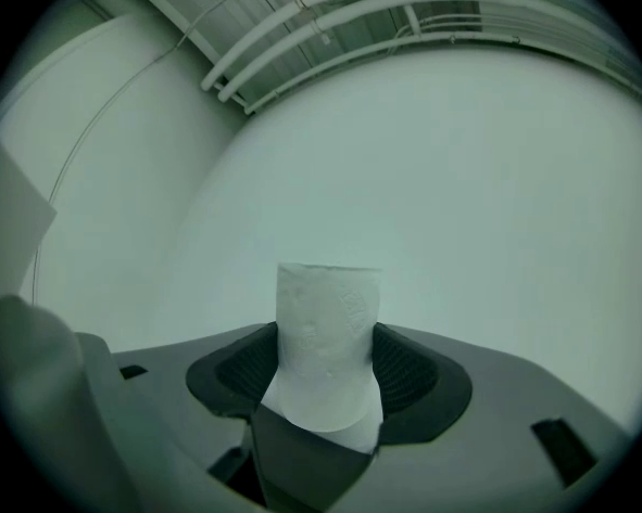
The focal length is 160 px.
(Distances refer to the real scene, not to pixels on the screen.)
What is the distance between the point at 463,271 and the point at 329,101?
66.6 cm

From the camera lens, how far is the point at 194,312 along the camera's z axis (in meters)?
0.358

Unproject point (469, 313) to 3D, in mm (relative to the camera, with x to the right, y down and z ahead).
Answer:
(144, 59, 122)

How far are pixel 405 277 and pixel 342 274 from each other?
0.112 metres

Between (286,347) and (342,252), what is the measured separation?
0.146 metres

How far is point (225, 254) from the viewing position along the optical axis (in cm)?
36.9

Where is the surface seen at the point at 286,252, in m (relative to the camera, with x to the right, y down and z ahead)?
(-0.057, -0.007, 0.269)

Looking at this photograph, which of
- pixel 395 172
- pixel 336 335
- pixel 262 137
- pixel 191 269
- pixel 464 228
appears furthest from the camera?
pixel 262 137

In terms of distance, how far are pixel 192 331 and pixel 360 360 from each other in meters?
0.436

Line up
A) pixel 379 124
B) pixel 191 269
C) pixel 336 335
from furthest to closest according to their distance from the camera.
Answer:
pixel 191 269 > pixel 379 124 > pixel 336 335

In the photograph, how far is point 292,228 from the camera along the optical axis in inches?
11.08

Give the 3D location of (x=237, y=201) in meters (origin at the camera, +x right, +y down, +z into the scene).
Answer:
(-0.250, -0.162, 0.447)

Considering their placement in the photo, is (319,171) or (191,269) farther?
(191,269)

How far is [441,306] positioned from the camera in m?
0.140

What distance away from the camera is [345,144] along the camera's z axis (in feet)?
0.984

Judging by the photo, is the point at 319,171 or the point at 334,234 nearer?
the point at 334,234

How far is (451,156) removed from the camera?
0.180m

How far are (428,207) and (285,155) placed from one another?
15.70 inches

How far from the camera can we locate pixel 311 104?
0.517 metres

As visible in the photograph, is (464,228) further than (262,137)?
No

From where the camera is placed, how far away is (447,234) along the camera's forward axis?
0.158 metres

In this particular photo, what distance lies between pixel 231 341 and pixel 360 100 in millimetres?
598

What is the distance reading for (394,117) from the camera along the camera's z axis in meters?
0.264
